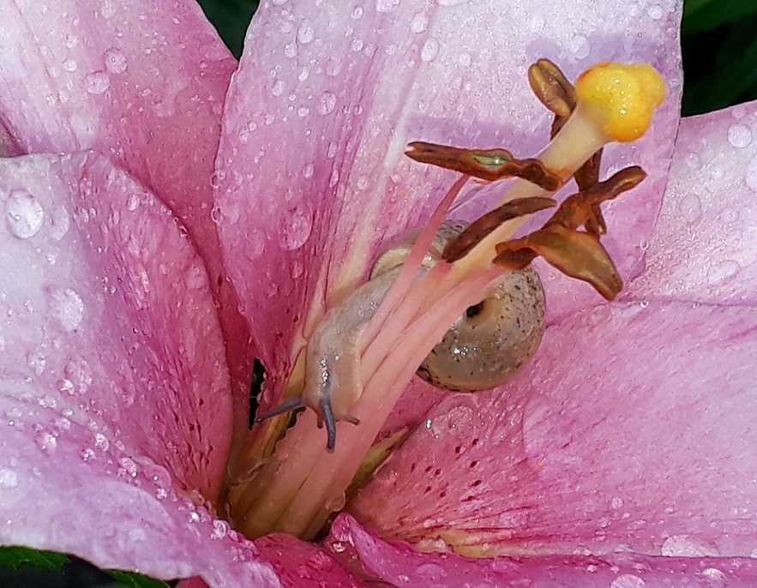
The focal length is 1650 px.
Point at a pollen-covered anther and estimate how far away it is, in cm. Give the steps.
Location: (574, 240)
Edge pixels: (509, 269), (645, 177)
Size in pixels = sqrt((645 - 509)^2 + (269 - 177)^2) = 164 px
Actual size: about 1.6 cm
Depth = focal length * actual size / size in pixels = 1650 * 1.6 / 164 = 16.1 cm
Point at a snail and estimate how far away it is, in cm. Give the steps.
Location: (447, 363)
Edge pixels: (255, 419), (543, 301)
Size in pixels = sqrt((543 - 255)^2 + (419 - 301)^2) = 311 px
Actual size: about 3.2 cm
Depth = focal length * actual size / size in pixels = 1650 * 3.2 / 311 = 17.0 cm
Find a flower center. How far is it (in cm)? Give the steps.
Location: (441, 297)
Edge pixels: (235, 526), (646, 67)
Size in pixels = sqrt((646 - 235)^2 + (526 - 67)^2) = 616 px
Actual size: about 6.4 cm
Depth = focal length * actual size / size in pixels = 1650 * 6.4 / 616 = 17.1 cm
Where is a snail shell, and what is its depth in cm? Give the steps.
Location: (480, 324)
Edge pixels: (413, 233), (514, 374)
Size in pixels = sqrt((514 - 413)^2 + (374 - 233)^2) = 173 px
Actual size: about 1.8 cm
Depth = focal length * actual size / size in pixels = 1650 * 1.8 / 173 = 17.2 cm
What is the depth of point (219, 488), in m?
0.183
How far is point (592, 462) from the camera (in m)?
0.178
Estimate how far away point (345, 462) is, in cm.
17.7
